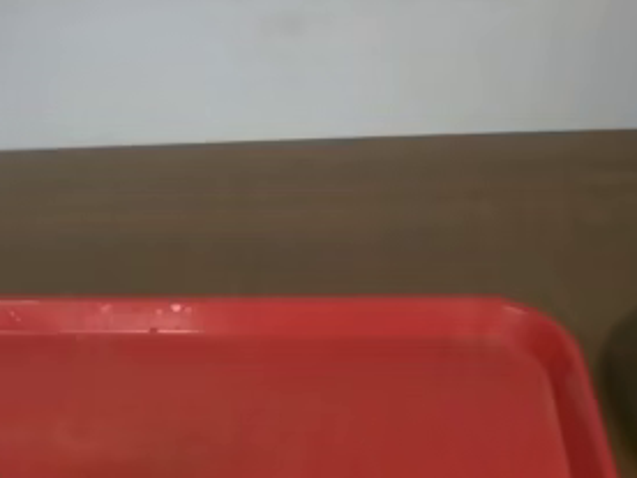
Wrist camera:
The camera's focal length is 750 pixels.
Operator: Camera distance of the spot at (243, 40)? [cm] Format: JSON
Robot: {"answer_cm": 59.6}
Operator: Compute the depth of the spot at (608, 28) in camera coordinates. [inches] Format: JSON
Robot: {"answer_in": 22.3}
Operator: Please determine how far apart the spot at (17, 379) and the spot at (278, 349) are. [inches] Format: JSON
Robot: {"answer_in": 5.3}
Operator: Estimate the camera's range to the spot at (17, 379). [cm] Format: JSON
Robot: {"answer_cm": 38.8}
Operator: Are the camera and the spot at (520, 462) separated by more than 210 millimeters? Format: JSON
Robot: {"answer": true}
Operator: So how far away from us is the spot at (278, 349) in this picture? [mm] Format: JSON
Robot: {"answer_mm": 393}
